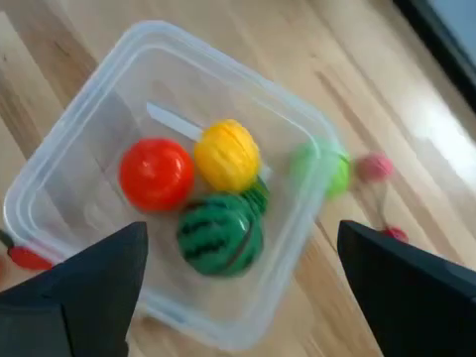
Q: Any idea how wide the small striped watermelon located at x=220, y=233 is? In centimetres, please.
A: I'd put it at 5.8 centimetres.
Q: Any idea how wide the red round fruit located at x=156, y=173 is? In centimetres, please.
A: I'd put it at 5.6 centimetres.
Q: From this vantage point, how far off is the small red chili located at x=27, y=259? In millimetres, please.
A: I'd say 226 millimetres.
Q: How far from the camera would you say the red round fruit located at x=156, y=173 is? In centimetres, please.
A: 22.8 centimetres, roughly.
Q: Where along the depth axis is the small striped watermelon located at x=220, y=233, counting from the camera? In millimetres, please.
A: About 211 millimetres.
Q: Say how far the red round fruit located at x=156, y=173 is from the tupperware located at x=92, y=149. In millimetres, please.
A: That's roughly 69 millimetres.
